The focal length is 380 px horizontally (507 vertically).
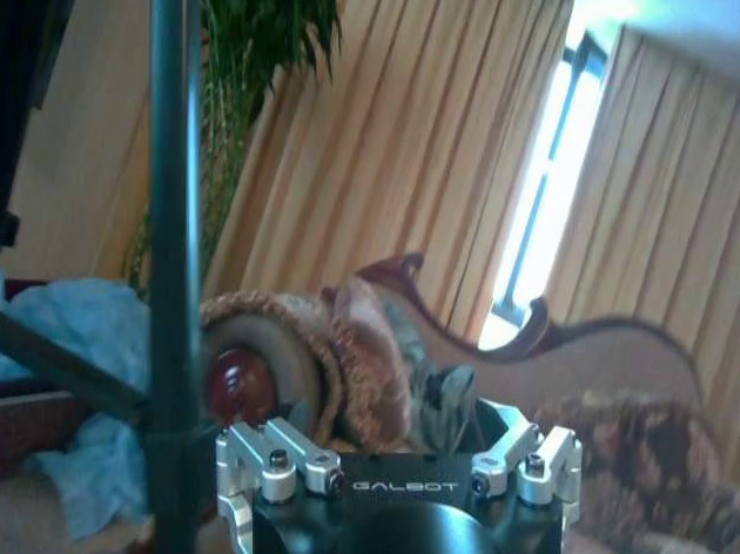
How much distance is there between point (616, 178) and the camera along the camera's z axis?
7.539 feet

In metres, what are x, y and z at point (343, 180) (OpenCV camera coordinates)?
(-0.153, -0.427, 2.257)

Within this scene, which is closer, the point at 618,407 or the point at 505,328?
the point at 618,407

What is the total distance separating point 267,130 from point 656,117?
2.358m

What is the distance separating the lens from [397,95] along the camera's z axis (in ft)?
7.567

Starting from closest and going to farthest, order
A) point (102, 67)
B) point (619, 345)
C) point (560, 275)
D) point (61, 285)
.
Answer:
point (61, 285) < point (619, 345) < point (102, 67) < point (560, 275)

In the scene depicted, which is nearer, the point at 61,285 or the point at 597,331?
the point at 61,285

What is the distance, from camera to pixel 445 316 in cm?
217.1

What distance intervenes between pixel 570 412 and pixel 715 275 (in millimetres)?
1625

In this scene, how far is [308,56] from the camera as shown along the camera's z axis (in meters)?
1.952

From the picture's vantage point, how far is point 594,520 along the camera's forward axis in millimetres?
1259

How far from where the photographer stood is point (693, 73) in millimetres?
2310

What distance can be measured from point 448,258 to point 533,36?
45.28 inches

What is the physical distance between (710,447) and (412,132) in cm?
175.3

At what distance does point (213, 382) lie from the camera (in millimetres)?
776

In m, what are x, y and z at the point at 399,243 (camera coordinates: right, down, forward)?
(0.175, -0.146, 2.217)

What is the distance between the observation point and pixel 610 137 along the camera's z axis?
7.578 feet

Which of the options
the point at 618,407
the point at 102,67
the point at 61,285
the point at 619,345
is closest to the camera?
the point at 61,285

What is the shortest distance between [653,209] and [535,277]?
76.2cm

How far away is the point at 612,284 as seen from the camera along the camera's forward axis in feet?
7.494

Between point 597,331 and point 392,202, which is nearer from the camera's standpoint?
point 597,331

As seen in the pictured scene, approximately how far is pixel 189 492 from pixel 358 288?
1.108 m

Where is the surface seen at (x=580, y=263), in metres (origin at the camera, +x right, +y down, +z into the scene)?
(1.271, -0.062, 2.282)
